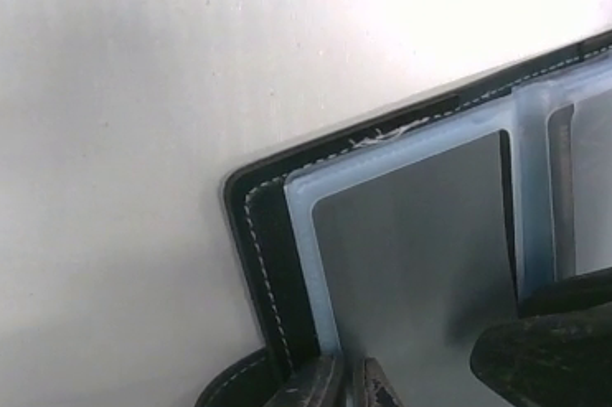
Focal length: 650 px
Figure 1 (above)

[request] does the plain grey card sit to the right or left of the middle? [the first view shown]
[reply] right
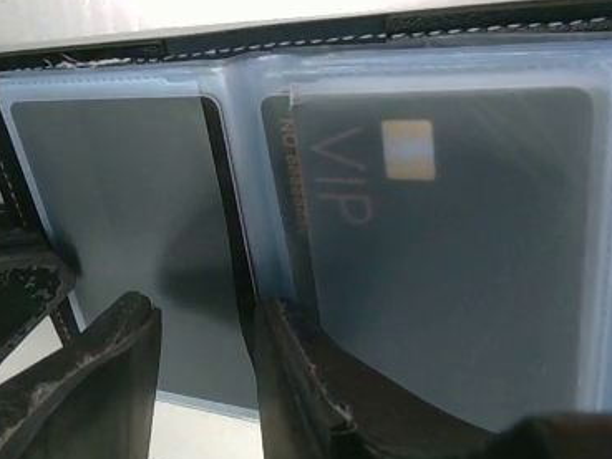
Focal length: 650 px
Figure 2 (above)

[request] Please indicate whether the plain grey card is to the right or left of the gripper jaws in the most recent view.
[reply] left
